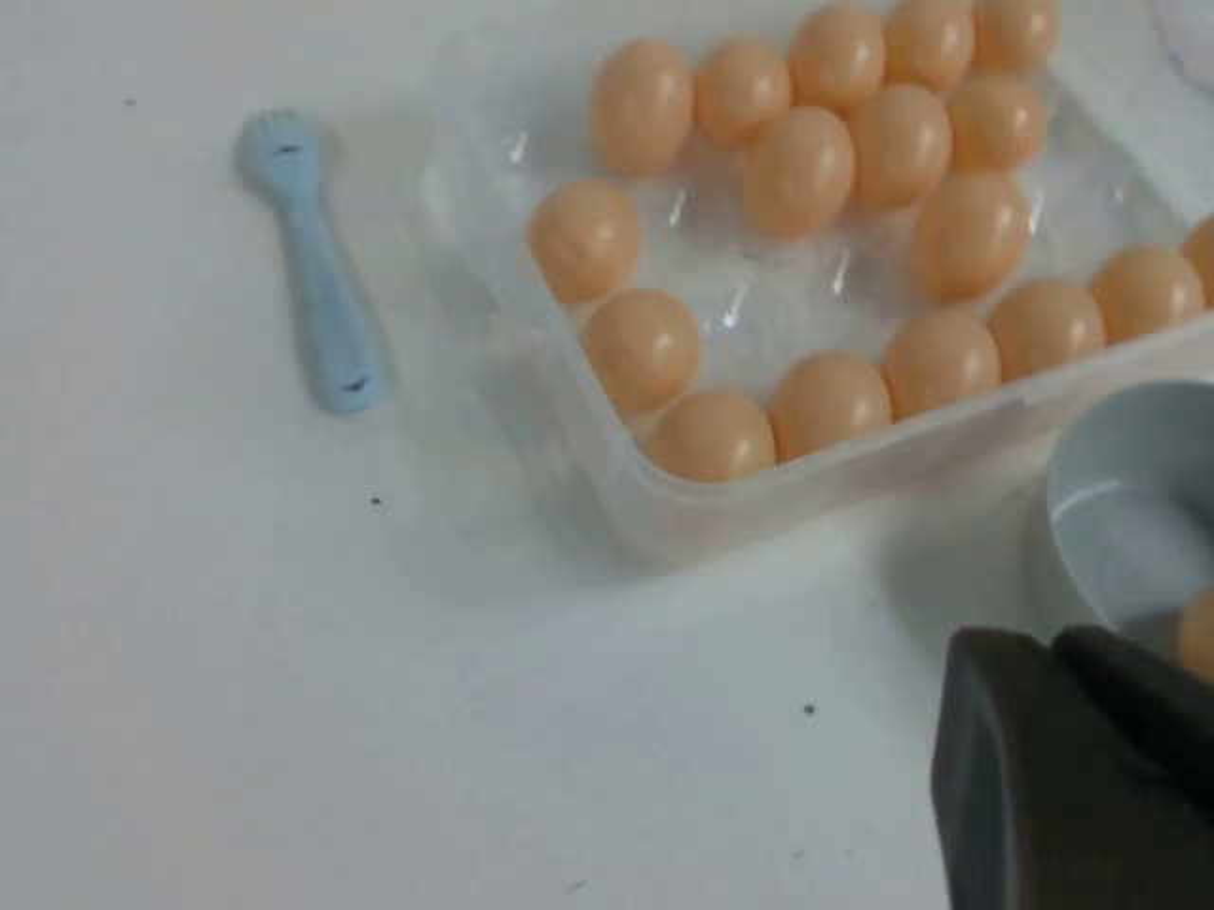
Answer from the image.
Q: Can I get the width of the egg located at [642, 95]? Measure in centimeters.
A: 4.0 cm
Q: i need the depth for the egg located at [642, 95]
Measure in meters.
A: 0.440 m
